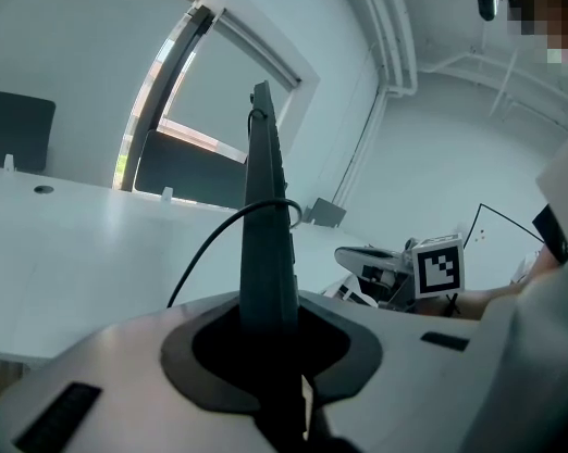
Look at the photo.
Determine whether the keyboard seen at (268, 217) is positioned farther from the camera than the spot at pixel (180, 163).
no

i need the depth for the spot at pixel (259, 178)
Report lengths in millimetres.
approx. 108 millimetres

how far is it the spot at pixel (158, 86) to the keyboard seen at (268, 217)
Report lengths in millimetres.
approx. 935 millimetres

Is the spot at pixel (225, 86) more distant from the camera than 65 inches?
no

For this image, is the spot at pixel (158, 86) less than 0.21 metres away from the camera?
no

